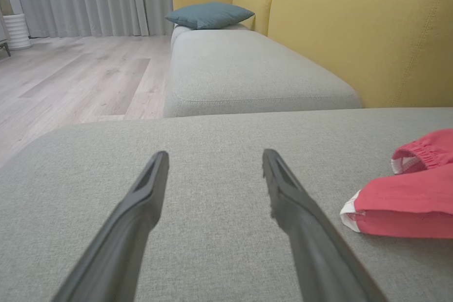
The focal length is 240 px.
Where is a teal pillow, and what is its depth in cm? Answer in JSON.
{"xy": [213, 14], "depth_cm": 157.3}
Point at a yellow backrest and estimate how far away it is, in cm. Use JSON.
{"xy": [403, 24], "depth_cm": 57.2}
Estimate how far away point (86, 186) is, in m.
0.28
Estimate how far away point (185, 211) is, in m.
0.25
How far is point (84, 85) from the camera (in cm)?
165.1
